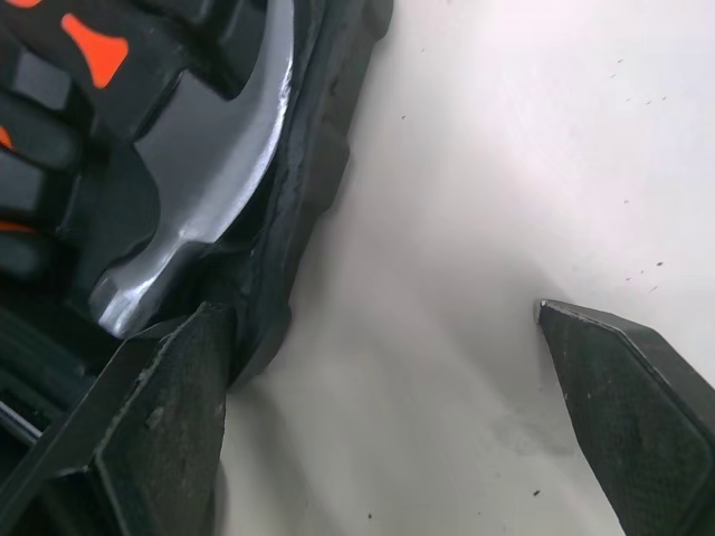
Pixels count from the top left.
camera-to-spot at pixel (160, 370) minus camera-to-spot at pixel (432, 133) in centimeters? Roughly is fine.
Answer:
-5 centimeters
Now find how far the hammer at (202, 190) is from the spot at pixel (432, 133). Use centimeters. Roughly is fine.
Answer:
6 centimeters
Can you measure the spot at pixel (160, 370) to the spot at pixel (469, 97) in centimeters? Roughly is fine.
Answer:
9 centimeters
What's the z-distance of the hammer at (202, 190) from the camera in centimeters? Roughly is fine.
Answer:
10 centimeters
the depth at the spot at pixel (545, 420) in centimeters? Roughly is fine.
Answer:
10 centimeters
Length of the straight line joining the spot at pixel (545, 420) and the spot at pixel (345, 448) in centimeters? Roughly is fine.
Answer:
5 centimeters
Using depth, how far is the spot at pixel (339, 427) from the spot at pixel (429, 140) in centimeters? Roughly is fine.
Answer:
8 centimeters
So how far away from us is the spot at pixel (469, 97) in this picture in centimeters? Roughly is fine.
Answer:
11 centimeters
